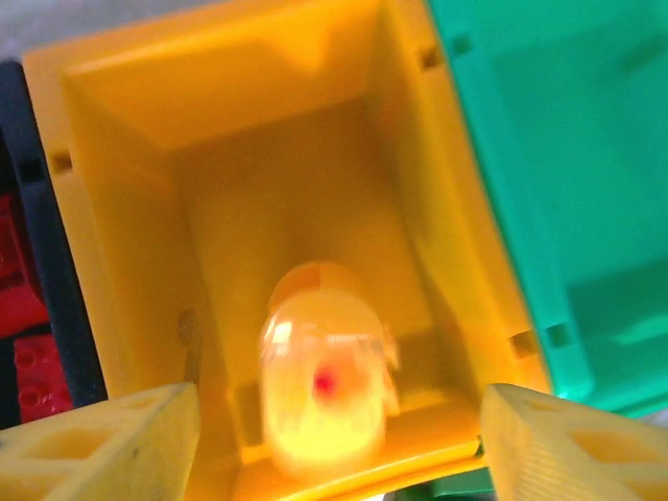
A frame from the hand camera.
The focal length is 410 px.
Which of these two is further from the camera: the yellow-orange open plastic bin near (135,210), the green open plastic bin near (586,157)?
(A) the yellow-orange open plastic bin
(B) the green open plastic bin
B
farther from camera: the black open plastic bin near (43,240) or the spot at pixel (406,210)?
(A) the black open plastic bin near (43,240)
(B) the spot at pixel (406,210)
B
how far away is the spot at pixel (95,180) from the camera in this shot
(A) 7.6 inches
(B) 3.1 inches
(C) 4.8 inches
C
